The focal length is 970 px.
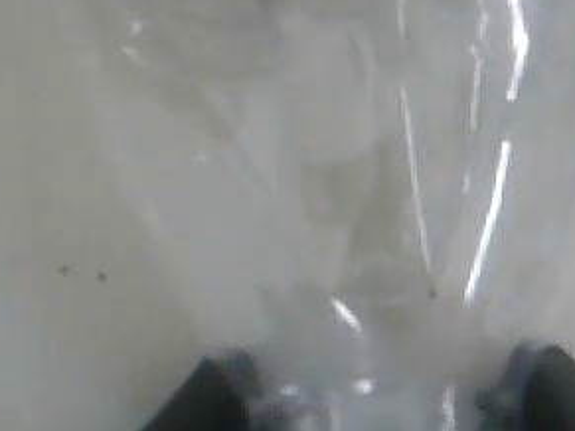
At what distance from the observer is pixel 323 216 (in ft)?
0.411

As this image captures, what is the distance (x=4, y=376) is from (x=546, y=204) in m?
0.073

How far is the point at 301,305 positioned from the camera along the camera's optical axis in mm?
124

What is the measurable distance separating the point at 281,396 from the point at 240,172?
31 millimetres

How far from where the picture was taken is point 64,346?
12.9 cm

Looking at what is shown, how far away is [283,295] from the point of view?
12.5 cm

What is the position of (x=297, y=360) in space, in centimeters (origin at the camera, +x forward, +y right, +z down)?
(11.9, 0.1, 1.8)

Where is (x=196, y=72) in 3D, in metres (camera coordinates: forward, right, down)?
(0.129, -0.012, -0.019)

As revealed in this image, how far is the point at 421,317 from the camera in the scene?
0.400 feet

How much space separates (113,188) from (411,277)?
0.135 ft

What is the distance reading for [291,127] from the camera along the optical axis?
0.127 metres

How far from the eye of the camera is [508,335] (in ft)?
0.405

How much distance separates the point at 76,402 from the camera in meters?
0.129

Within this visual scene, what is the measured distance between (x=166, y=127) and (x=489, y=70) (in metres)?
0.043

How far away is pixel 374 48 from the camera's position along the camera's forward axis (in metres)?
0.126

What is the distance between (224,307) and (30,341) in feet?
0.083

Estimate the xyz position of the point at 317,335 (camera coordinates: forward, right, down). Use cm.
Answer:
(12.1, 0.4, 1.5)
